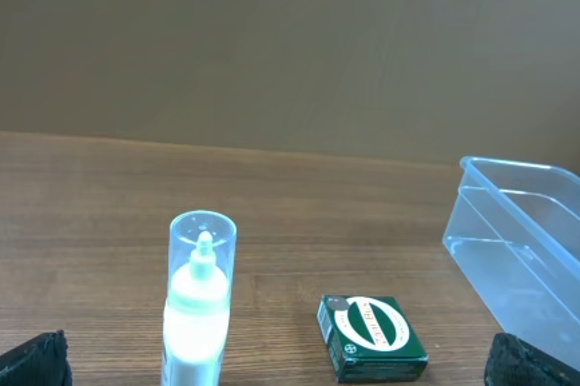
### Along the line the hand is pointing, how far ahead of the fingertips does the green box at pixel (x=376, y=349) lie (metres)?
0.154m.

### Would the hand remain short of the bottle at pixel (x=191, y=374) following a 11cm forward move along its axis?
No.

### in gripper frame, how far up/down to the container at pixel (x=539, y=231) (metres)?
Down by 0.094m.

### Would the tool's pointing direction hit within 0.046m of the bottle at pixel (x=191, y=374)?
No.

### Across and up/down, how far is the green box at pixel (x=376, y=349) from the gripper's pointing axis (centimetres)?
Right by 6.7cm / down by 15.2cm.

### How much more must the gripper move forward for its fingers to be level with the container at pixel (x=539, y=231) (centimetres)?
21.6cm.

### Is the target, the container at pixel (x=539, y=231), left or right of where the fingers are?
Right.

